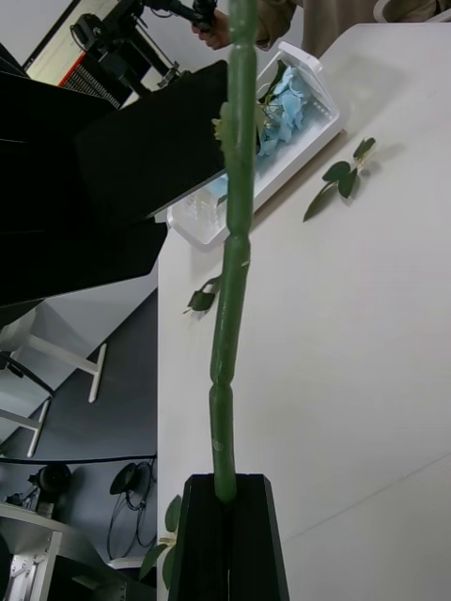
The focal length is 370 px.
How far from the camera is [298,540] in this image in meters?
0.332

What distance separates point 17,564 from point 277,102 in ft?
2.822

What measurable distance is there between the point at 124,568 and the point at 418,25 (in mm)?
1052

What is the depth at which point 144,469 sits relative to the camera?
1.975 m

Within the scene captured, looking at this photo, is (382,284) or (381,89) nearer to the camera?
(382,284)

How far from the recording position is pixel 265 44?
4.006 ft

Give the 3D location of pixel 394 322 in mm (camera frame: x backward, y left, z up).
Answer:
(-370, -175, -21)

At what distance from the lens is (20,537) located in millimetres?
478

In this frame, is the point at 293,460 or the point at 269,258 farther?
the point at 269,258

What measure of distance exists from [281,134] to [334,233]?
32.0cm

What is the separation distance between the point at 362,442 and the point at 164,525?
295 millimetres

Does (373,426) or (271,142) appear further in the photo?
(271,142)

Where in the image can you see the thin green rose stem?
(228,283)

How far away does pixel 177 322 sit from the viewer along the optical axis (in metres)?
0.745

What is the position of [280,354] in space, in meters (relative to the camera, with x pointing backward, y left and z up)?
(-0.472, -0.076, -0.067)

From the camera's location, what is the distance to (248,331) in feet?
1.797

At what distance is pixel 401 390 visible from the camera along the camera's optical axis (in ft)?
1.084

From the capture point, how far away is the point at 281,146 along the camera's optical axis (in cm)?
75.1
